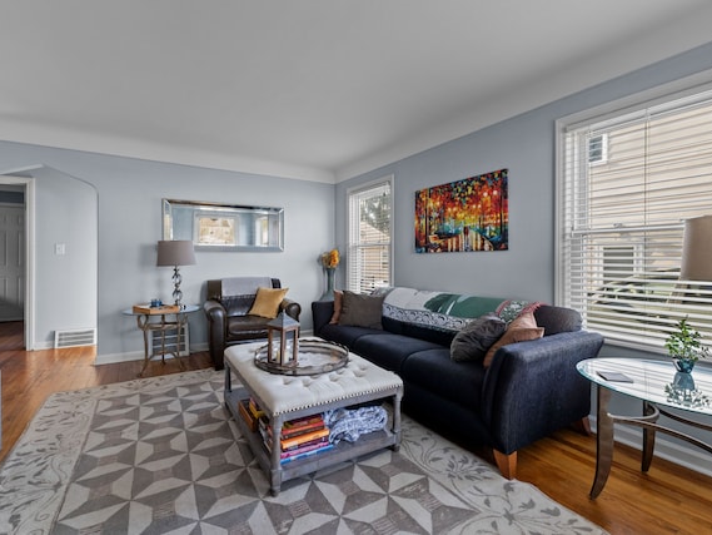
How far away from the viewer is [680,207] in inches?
85.9

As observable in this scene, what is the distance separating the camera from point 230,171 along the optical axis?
458 cm

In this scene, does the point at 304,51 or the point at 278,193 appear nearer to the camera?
the point at 304,51

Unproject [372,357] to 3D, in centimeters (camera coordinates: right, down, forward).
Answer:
(13, 75, 296)

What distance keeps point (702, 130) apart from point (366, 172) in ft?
10.7

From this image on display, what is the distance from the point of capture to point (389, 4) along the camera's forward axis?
6.26ft

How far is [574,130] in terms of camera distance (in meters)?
2.62

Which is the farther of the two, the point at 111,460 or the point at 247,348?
the point at 247,348

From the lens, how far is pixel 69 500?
5.31ft

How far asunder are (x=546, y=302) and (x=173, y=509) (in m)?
2.69

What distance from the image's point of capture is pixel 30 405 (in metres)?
2.67

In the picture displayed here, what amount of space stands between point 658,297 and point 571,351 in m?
0.68

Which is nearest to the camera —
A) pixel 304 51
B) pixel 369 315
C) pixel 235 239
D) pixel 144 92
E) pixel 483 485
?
pixel 483 485

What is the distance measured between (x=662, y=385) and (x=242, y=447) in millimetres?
2188

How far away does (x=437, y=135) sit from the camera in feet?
12.0

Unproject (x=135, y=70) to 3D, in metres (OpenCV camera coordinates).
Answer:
(-1.59, -1.42, 2.49)

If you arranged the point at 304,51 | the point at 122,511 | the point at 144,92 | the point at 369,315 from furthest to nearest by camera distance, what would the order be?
the point at 369,315, the point at 144,92, the point at 304,51, the point at 122,511

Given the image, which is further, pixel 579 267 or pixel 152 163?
pixel 152 163

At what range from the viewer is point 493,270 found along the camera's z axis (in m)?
3.15

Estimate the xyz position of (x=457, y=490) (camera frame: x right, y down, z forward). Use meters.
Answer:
(0.50, 1.11, 1.79)

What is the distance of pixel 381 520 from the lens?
158 centimetres

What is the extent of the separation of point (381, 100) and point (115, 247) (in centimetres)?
331

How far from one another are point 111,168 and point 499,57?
4009mm
